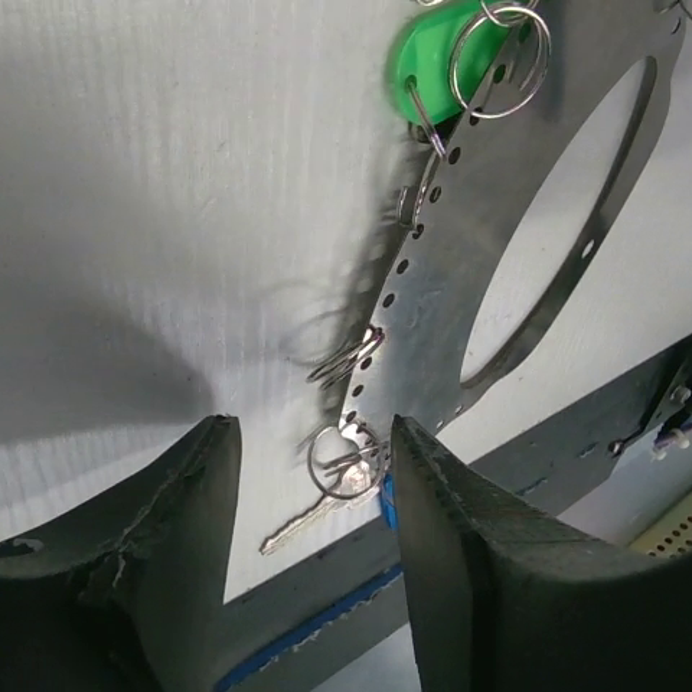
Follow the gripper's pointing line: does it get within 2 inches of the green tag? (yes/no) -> no
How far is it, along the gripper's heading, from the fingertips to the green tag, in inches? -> approximately 2.0 inches
